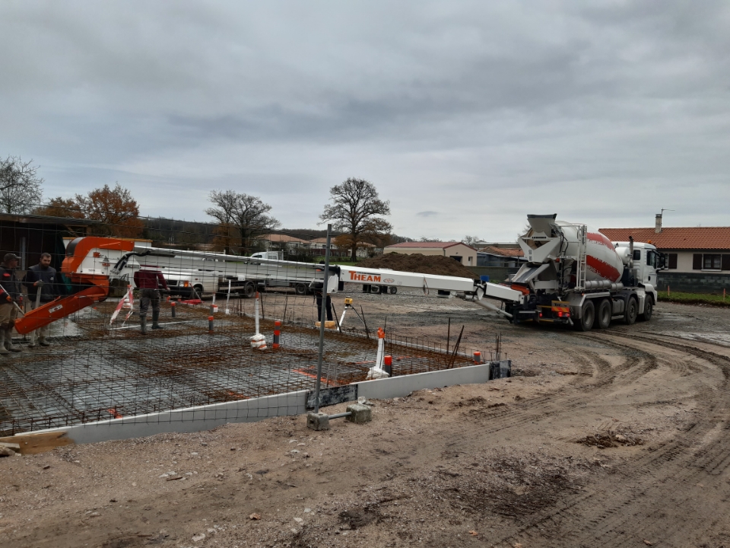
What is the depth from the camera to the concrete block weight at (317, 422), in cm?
545.3
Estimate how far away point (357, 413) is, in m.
5.770
